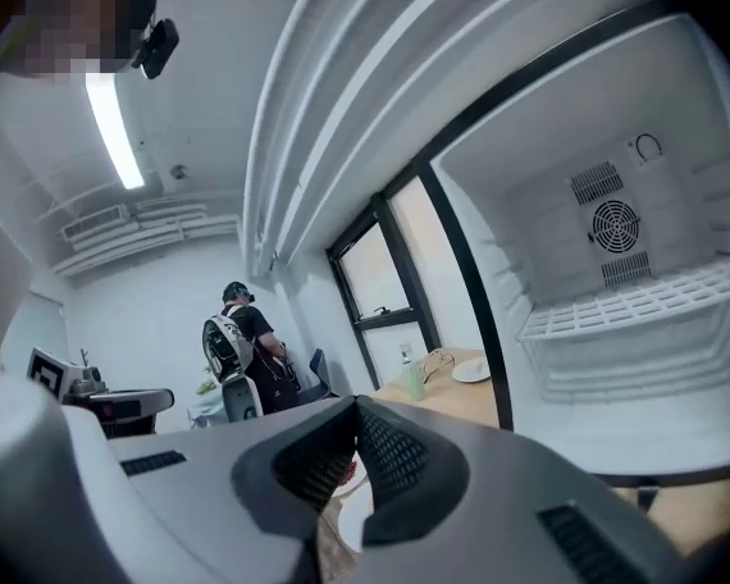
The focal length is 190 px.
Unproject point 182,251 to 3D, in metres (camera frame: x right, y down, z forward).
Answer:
(-2.174, -0.510, 1.777)

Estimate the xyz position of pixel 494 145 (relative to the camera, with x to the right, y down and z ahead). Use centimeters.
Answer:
(15.0, -17.0, 17.1)

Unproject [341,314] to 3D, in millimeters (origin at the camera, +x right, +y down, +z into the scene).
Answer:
(-238, 225, 1923)

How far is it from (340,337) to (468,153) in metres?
1.80

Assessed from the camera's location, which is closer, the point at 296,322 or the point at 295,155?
the point at 295,155

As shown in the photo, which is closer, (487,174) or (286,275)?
(487,174)

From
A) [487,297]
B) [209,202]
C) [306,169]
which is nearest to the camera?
[487,297]

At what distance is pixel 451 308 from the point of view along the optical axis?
113.5 cm

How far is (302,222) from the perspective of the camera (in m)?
1.50

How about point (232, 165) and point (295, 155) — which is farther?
point (232, 165)

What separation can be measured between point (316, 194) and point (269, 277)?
1.44m

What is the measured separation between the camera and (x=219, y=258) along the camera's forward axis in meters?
2.03

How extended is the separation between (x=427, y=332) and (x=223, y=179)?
8.810 ft

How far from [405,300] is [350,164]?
0.95 metres

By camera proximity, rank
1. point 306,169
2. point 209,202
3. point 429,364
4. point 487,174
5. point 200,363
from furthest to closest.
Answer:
point 209,202 → point 200,363 → point 306,169 → point 429,364 → point 487,174

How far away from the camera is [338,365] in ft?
5.99

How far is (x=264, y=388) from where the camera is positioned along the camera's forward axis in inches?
43.56

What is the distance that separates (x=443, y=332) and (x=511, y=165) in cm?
114.1

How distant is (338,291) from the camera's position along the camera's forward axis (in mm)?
1974

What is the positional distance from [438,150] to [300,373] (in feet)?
7.48

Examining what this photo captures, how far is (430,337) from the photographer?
122.3 cm

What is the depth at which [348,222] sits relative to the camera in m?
1.59

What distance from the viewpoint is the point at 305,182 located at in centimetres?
112.4
